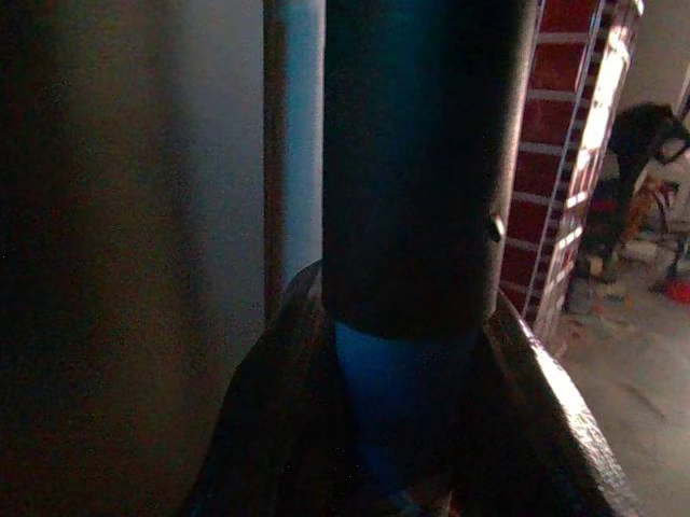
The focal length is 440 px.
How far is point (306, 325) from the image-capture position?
0.07m

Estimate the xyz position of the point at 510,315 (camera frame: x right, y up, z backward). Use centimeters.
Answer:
(2.6, -0.9, -6.8)

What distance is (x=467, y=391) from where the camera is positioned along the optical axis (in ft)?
0.22

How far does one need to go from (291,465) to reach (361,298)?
23mm

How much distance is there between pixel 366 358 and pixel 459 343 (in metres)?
0.01

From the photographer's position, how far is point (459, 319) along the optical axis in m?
0.06

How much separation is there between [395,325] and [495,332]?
16 mm

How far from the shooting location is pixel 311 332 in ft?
0.21

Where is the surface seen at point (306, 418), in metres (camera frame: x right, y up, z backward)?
(-0.005, -0.022, -0.057)

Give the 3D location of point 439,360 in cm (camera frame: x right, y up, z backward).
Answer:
(1.3, -1.5, -6.1)

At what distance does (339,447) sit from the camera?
0.06 metres

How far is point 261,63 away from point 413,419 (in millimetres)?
529

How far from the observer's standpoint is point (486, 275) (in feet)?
0.20

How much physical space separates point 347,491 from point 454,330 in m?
0.03

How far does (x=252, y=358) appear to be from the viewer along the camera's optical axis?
2.52 inches

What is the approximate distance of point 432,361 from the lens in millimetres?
61

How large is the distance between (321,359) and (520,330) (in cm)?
3.0

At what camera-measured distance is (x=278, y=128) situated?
0.59m
